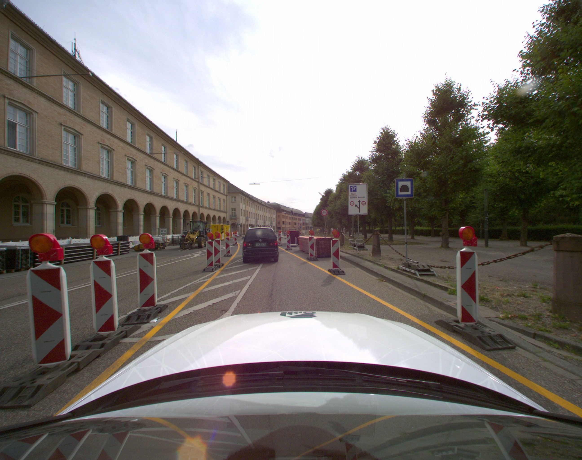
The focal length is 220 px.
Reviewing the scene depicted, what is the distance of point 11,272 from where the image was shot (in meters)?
9.05

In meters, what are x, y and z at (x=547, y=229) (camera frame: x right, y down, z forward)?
(27.75, 0.11, 23.97)

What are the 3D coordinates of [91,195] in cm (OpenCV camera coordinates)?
(-1604, -256, 1716)

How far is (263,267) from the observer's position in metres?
9.01

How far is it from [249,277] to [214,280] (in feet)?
3.66

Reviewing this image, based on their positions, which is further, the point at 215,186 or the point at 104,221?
the point at 215,186

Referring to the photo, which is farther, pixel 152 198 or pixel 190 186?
pixel 190 186

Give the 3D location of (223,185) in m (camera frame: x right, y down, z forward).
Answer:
(-17.01, -10.18, 51.59)

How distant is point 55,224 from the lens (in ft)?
47.4

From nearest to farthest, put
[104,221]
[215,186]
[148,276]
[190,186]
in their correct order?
[148,276] → [104,221] → [190,186] → [215,186]

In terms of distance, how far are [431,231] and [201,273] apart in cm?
4712

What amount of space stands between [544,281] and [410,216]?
24587 mm

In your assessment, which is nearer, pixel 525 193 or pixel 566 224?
pixel 525 193

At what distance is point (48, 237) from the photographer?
1400cm

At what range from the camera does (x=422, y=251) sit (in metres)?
11.9

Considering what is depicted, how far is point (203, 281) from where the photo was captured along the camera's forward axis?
6737 mm

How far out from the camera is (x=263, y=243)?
9.89 metres

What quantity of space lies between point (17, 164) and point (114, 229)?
8.42 m

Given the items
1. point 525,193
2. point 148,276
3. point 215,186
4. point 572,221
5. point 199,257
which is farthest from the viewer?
point 215,186

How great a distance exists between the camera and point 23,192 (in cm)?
1528

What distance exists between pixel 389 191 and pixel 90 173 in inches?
953

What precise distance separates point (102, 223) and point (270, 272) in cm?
2367

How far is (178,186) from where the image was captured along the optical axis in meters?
31.6
